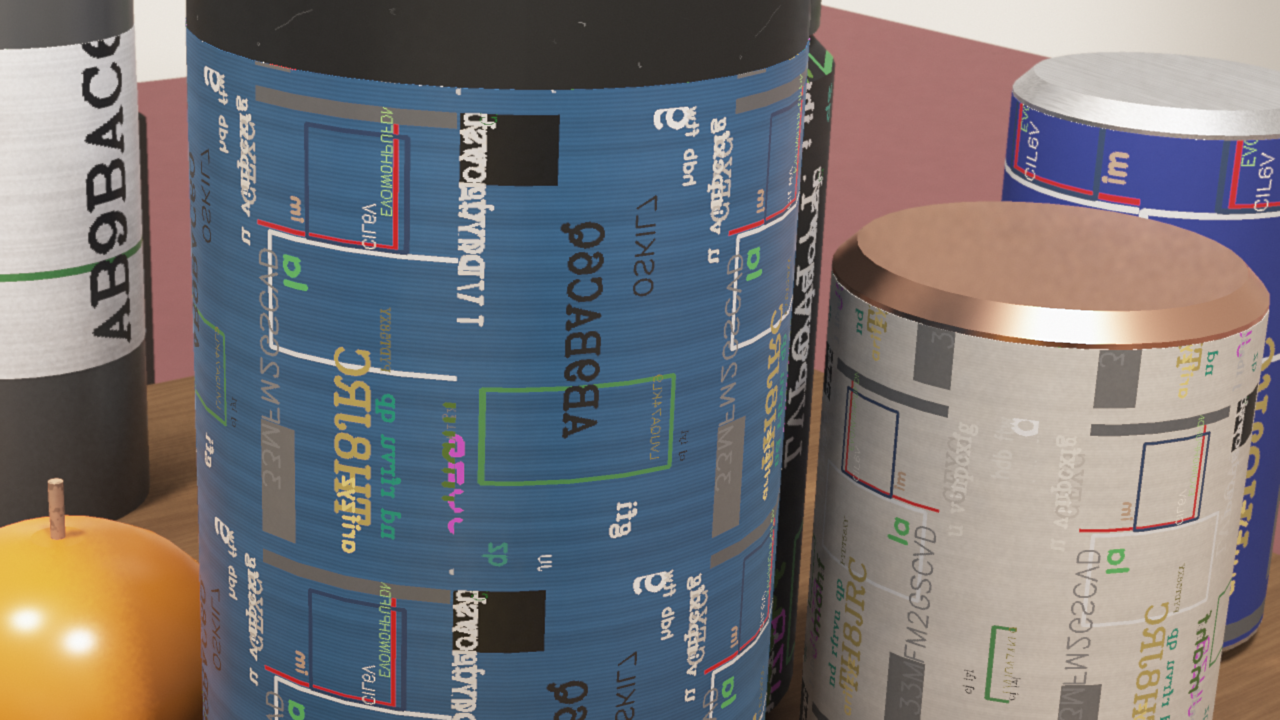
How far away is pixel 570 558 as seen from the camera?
300 millimetres

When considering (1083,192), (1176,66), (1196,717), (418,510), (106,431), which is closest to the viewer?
(418,510)

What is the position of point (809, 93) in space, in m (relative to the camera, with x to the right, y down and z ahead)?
(0.030, -0.048, 0.400)

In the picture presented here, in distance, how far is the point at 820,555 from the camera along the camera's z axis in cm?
39.2

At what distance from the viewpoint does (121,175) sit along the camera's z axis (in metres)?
0.509

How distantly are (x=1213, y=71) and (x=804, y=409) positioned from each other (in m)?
0.125

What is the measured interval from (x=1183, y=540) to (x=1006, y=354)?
4.6 cm

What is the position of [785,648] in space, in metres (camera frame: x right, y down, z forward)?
(0.029, 0.057, 0.443)

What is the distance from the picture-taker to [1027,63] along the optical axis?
235.53 inches

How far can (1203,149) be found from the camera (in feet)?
1.434

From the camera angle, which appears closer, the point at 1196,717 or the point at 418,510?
the point at 418,510

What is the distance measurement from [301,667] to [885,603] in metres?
0.110

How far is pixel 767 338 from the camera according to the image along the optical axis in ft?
1.028

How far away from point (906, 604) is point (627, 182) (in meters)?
0.117

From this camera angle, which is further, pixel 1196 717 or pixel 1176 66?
pixel 1176 66

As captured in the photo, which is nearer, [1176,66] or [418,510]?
[418,510]

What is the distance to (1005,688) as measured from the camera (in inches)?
14.51

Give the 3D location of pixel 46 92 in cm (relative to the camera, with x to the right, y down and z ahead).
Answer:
(-12.9, -5.8, 48.7)

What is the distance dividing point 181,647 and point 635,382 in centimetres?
11.6

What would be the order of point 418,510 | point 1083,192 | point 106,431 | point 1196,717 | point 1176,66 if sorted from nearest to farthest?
point 418,510, point 1196,717, point 1083,192, point 1176,66, point 106,431

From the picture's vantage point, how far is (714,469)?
1.012ft

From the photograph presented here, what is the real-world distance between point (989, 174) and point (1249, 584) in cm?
439.4

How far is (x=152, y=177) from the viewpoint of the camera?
4.499 m
